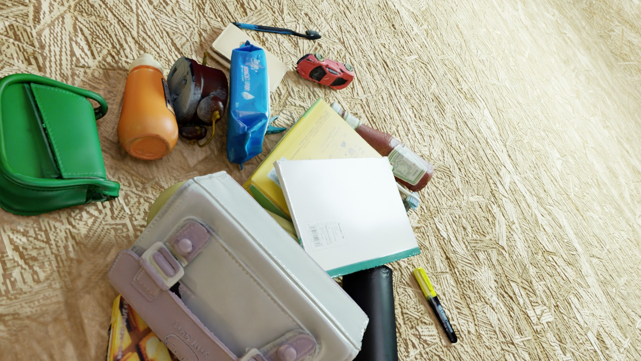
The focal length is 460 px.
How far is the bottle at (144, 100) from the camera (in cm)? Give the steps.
Edge pixels: (132, 61), (156, 159)
Real size parallel to the image plane: about 12.2 cm
Apparent size = sqrt((156 - 132)^2 + (159 - 61)^2) = 101 px
Depth = focal length * real size / apparent size = 460 * 12.2 / 101 = 55.6 cm
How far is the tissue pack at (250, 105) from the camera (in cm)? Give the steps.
Edge pixels: (248, 41), (242, 169)
Real size parallel to the image plane: about 17.1 cm
Apparent size = sqrt((248 - 242)^2 + (169 - 41)^2) = 128 px
Depth = focal length * real size / apparent size = 460 * 17.1 / 128 = 61.5 cm
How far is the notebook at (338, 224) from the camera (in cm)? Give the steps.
Edge pixels: (330, 159), (367, 269)
Real size parallel to the image plane: about 14.9 cm
Apparent size = sqrt((367 - 330)^2 + (269 - 159)^2) = 116 px
Depth = focal length * real size / apparent size = 460 * 14.9 / 116 = 59.1 cm
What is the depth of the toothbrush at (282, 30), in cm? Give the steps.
Edge pixels: (237, 26), (321, 36)
Real size parallel to the image plane: about 14.5 cm
Apparent size = sqrt((321 - 237)^2 + (36 - 26)^2) = 85 px
Depth = focal length * real size / apparent size = 460 * 14.5 / 85 = 78.5 cm
